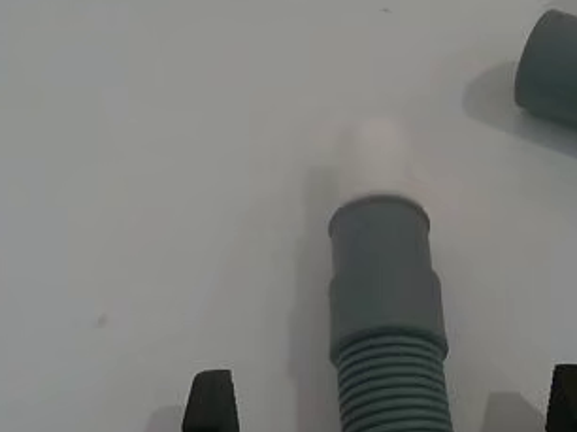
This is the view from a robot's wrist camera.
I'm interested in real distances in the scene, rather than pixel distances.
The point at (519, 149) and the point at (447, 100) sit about 28 millimeters from each other.
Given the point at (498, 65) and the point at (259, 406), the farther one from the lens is the point at (498, 65).
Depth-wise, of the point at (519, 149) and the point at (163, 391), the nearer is the point at (163, 391).
